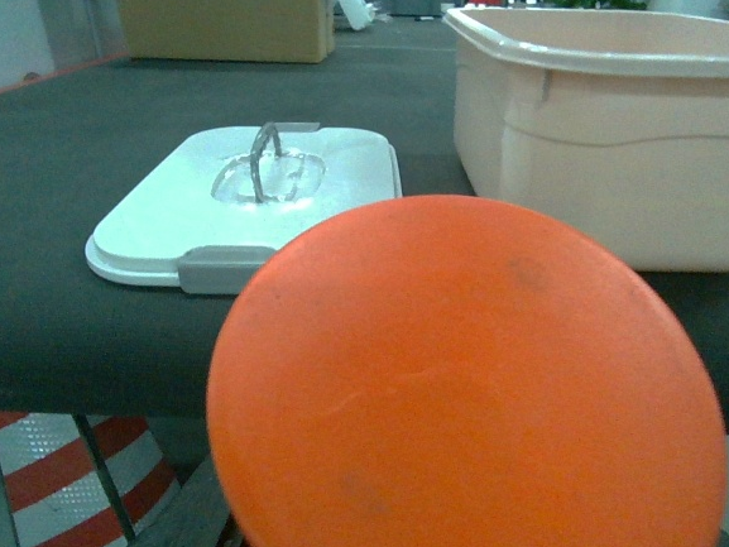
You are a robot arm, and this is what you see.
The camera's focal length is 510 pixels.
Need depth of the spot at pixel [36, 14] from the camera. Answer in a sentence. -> The camera is separated from the spot at pixel [36, 14] by 40.5 in.
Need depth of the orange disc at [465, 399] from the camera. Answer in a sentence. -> The camera is separated from the orange disc at [465, 399] by 2.5 in.
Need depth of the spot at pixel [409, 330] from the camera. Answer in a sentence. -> The camera is separated from the spot at pixel [409, 330] by 2.7 in.
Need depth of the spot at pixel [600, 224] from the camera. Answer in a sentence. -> The camera is separated from the spot at pixel [600, 224] by 12.5 in.
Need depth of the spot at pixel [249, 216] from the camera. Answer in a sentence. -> The camera is separated from the spot at pixel [249, 216] by 16.4 in.
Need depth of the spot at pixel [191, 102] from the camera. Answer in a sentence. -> The camera is separated from the spot at pixel [191, 102] by 32.5 in.
